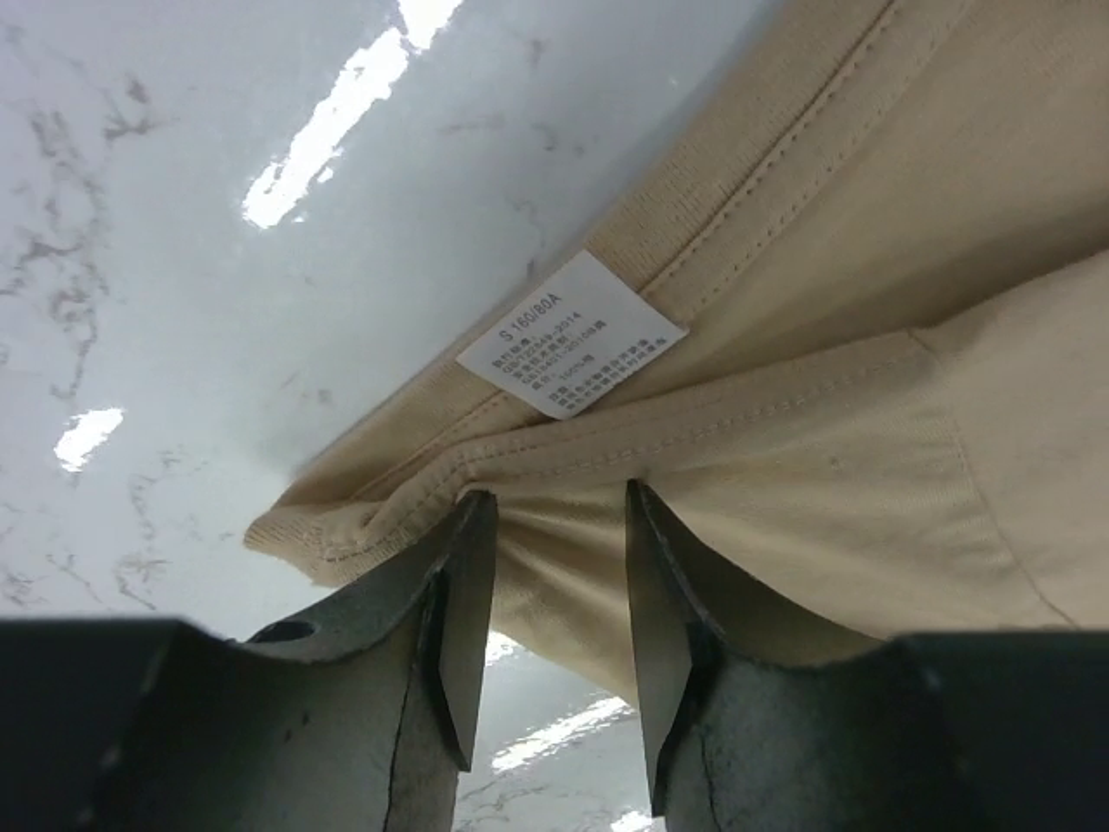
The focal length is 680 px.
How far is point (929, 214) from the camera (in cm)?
12.2
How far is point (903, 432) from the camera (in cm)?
14.3
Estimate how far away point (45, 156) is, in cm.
11.4
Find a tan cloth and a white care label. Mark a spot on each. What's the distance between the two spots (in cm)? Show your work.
Tan cloth: pixel (894, 169), depth ~ 11.7 cm
White care label: pixel (583, 330), depth ~ 12.8 cm
Gap across the image ~ 6.0 cm
Depth gap = 12.8 - 11.7 = 1.1 cm
Total distance = sqrt(gap across the image**2 + depth gap**2) = sqrt(6.0**2 + 1.1**2) = 6.1 cm
